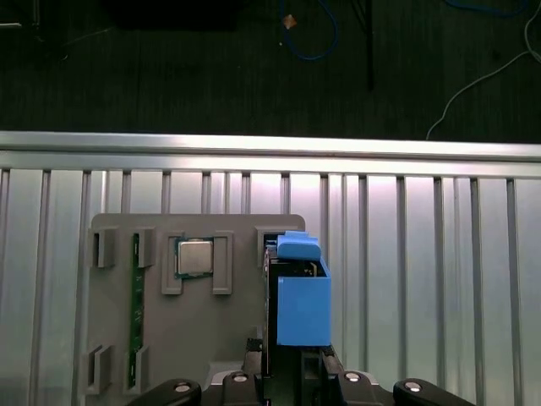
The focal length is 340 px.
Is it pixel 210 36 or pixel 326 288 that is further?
pixel 210 36

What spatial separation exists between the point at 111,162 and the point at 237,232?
0.469ft

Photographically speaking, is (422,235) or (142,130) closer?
(422,235)

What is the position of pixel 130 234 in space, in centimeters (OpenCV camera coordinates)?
(-13.3, 2.6, 31.6)

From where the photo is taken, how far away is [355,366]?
0.33 metres

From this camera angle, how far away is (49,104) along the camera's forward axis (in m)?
1.14

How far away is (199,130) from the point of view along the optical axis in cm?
115.6

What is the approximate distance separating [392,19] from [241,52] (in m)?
0.58

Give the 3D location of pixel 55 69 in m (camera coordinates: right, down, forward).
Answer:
(-0.749, -0.476, 1.148)

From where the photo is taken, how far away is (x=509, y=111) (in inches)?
48.51

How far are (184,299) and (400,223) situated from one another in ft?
0.75

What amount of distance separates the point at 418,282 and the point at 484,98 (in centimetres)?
120.2

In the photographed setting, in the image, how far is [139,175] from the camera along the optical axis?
0.33 meters

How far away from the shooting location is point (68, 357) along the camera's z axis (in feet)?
1.03

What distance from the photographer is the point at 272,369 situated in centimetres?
12.6

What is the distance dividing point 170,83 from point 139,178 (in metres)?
0.95

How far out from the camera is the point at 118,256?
0.31m

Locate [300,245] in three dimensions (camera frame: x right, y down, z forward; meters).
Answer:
(0.012, 0.016, 0.134)

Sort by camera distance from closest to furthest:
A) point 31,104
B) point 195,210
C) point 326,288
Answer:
point 326,288
point 195,210
point 31,104

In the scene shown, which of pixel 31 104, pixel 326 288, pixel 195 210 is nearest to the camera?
pixel 326 288

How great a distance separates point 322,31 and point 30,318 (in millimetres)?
1233

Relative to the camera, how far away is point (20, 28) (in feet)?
3.69
